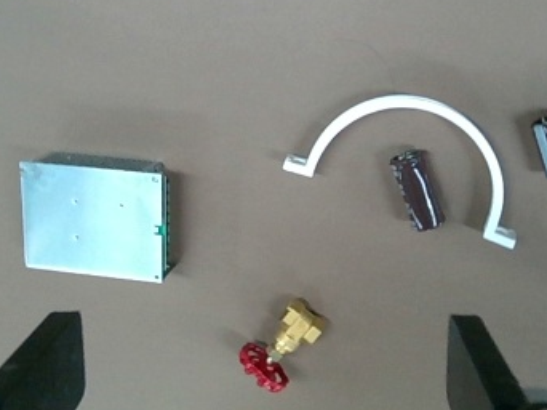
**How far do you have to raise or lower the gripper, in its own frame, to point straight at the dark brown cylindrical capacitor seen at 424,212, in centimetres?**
down by 4.7

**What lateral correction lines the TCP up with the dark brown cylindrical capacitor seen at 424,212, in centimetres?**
right by 10.7

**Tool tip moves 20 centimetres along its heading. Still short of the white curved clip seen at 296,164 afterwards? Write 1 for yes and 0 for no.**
1

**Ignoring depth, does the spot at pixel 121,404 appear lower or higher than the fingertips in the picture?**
lower

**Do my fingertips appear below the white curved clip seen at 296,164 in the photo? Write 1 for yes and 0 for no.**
1

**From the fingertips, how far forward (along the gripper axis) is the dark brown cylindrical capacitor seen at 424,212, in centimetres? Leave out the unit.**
33.5

